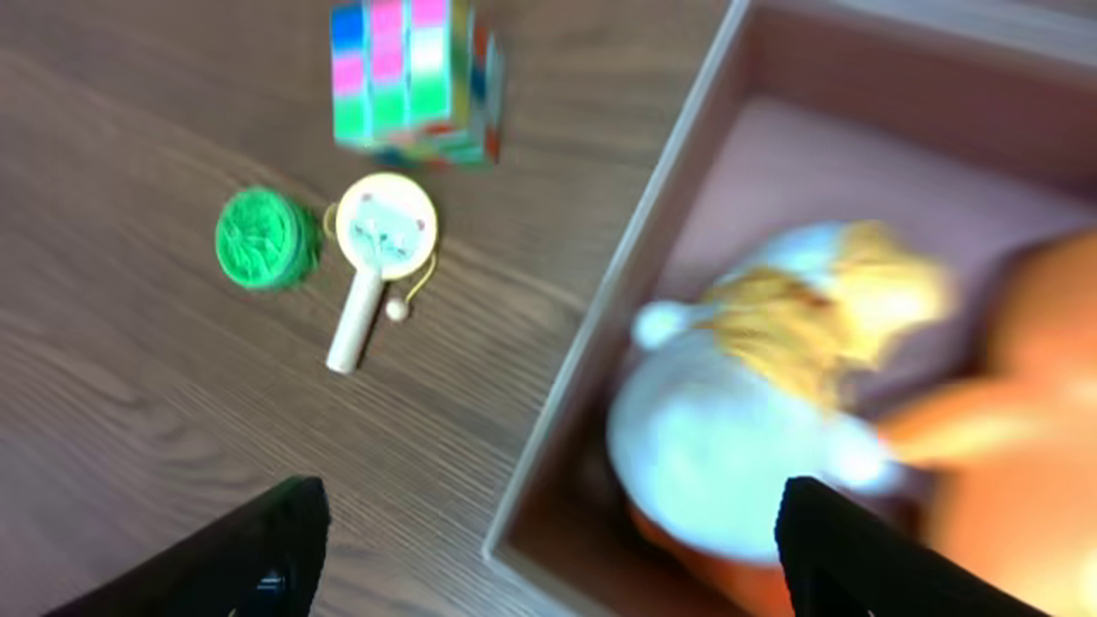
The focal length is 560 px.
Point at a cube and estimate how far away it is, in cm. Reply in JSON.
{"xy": [417, 60], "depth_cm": 22.1}
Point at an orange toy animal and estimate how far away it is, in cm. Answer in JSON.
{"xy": [1000, 429], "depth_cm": 16.0}
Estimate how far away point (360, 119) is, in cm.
23.0
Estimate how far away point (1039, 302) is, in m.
0.167
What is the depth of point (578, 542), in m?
0.199
